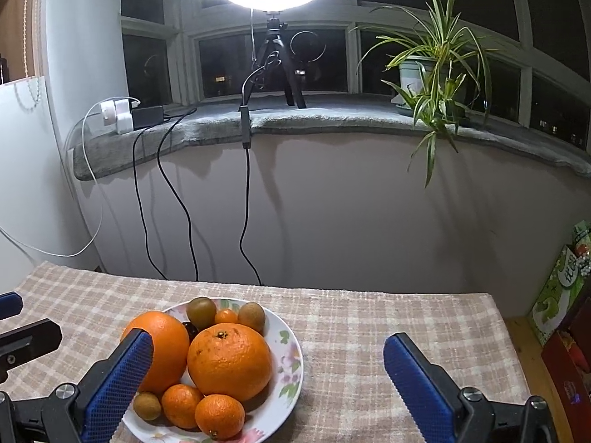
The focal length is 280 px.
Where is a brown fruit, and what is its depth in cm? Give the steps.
Pixel: (250, 316)
Edge pixels: (240, 309), (265, 321)
Size in the image = sqrt((265 - 240)^2 + (321 - 309)^2) = 28 px
True size: about 2.7 cm
Distance = focal length * true size / size in the image = 280 * 2.7 / 28 = 27.0 cm
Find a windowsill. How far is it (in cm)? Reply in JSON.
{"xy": [331, 113], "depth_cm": 38.9}
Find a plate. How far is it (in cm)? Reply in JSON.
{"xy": [270, 408], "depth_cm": 20.4}
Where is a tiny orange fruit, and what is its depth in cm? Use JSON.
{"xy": [220, 414], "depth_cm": 17.5}
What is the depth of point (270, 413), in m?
0.20
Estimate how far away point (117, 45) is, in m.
0.56
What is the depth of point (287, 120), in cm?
39.6
